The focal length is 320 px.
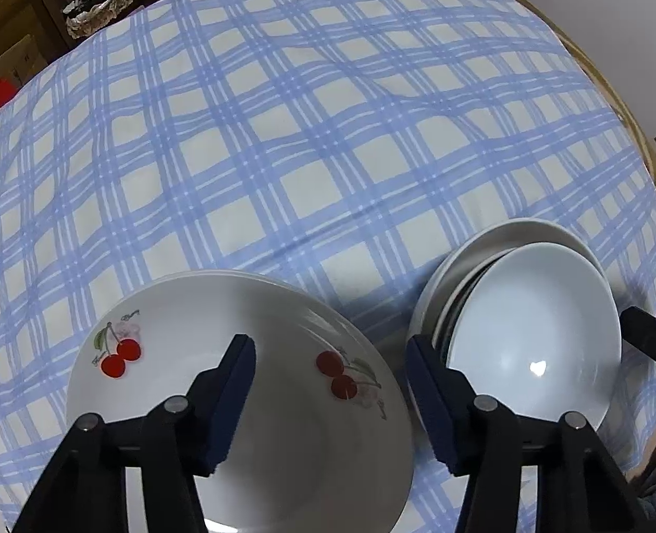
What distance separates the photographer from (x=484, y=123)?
8.43 inches

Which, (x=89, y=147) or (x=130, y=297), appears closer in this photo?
(x=130, y=297)

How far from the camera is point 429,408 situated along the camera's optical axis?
8.7 cm

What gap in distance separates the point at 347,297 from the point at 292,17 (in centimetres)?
26.0

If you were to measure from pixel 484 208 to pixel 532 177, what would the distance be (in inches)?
2.44

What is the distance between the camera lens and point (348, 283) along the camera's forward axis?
0.607 feet

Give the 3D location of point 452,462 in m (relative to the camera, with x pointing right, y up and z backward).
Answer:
(0.031, -0.049, -0.065)

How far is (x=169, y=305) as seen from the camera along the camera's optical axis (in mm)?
147

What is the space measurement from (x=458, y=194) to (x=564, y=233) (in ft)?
0.252

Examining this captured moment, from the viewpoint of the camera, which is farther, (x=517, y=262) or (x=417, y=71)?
(x=417, y=71)

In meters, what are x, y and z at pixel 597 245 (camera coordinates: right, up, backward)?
(0.224, 0.016, -0.198)

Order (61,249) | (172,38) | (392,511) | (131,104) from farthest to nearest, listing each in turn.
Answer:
(172,38), (131,104), (61,249), (392,511)

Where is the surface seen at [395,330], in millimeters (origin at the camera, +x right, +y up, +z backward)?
(39, -38, -183)

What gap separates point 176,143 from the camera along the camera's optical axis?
0.194m

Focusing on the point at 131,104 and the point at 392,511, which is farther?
the point at 131,104

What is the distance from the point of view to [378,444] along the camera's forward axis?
146 millimetres

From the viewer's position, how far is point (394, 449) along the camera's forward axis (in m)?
0.141

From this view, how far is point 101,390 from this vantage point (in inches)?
5.47

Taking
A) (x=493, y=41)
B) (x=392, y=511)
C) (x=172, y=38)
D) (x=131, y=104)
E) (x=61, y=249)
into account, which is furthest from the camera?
(x=493, y=41)

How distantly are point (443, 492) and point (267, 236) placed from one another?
0.201m

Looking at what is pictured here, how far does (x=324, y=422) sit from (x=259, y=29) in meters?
0.311

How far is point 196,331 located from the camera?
0.156m

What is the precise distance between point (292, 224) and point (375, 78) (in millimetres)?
138
